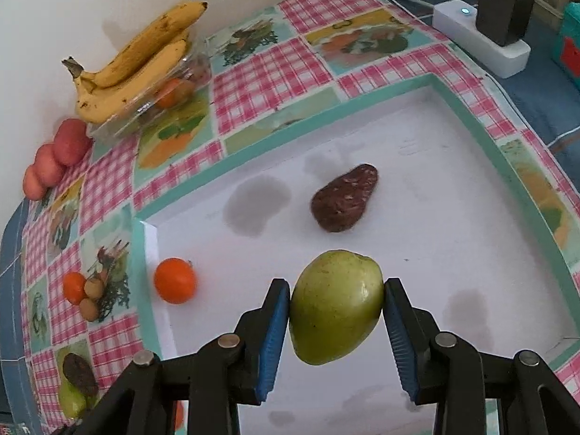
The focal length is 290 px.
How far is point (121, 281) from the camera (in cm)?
23.2
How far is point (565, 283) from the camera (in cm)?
13.5
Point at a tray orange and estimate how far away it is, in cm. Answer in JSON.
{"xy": [175, 280], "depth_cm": 18.5}
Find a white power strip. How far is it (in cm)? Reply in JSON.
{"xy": [480, 35], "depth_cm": 22.0}
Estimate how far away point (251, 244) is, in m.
0.21
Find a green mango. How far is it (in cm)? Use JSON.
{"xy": [336, 306], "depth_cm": 10.2}
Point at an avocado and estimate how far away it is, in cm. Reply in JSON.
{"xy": [345, 198], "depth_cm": 18.1}
